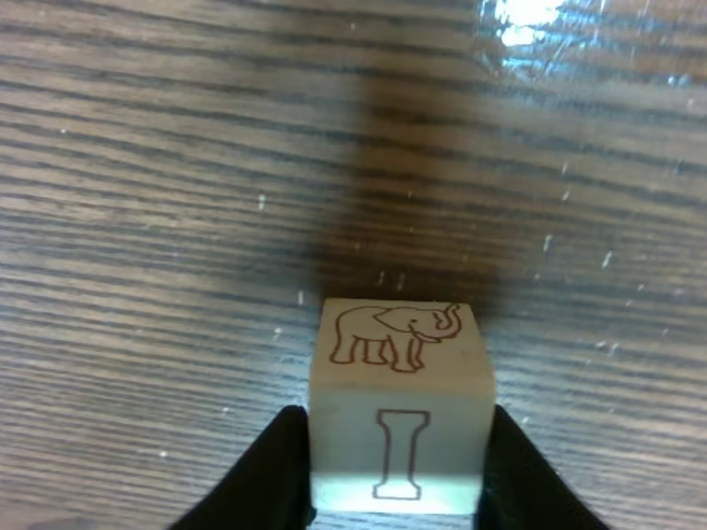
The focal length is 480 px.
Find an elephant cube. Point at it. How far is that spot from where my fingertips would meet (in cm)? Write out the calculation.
Where the fingertips would meet: pixel (375, 435), depth: about 9.5 cm
Elephant cube: pixel (402, 387), depth: about 7.6 cm
Forward = object depth - fingertip depth = 7.6 - 9.5 = -1.9 cm
Right of the fingertips: about 0.5 cm
Down from the fingertips: about -1.4 cm
Total distance = sqrt(forward^2 + right^2 + down^2) = sqrt((-1.9)^2 + 0.5^2 + (-1.4)^2) = 2.4 cm
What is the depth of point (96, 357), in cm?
11.7
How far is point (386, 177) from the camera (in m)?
0.096
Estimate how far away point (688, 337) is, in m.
0.103
